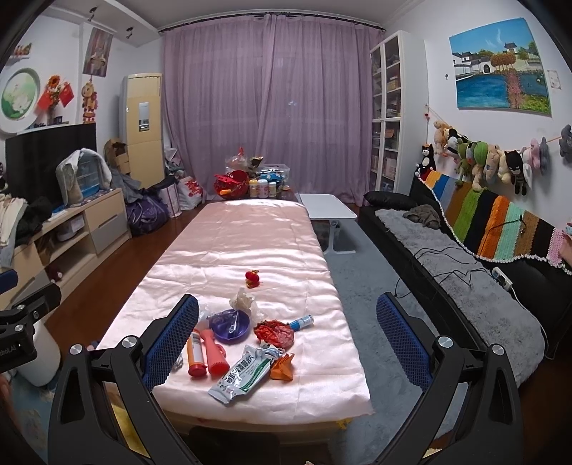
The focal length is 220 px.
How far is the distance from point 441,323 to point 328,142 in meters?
2.17

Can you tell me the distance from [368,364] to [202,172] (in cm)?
255.3

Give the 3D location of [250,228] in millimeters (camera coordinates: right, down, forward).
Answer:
(-137, -28, 851)

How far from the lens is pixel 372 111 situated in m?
2.13

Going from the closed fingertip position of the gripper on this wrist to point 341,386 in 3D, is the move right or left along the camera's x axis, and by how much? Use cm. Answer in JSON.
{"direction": "right", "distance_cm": 8.7}

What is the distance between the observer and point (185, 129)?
7.280 ft

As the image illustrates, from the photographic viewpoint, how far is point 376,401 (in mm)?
530

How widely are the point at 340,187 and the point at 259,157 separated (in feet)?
4.37

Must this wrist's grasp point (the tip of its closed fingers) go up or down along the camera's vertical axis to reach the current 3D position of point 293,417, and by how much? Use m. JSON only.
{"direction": "down", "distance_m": 0.230}

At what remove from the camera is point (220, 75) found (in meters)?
1.96

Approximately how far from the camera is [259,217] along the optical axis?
0.96 meters

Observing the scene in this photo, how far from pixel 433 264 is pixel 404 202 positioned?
2.948ft

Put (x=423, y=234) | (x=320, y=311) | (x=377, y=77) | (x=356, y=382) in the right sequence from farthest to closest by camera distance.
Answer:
(x=377, y=77) → (x=423, y=234) → (x=320, y=311) → (x=356, y=382)

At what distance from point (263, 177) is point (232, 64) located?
70.18 inches

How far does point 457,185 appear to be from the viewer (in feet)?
3.89

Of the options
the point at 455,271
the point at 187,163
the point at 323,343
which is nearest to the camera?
the point at 323,343

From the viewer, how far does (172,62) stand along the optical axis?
179.0 cm

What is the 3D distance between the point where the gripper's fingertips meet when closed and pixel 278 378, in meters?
0.26

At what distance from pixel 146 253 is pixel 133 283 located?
38.9 centimetres

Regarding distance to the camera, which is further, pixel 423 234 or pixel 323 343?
pixel 423 234

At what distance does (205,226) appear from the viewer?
869 mm

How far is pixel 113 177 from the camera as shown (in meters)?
1.51

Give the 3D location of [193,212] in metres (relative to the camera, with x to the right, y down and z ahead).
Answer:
(-1.011, -0.258, 2.282)

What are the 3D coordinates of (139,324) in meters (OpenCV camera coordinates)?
(-0.323, 0.196, 0.380)

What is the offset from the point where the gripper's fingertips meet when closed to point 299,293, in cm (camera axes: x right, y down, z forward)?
(3.3, 10.1, 37.8)

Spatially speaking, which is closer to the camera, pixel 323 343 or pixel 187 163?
pixel 323 343

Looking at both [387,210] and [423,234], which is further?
[387,210]
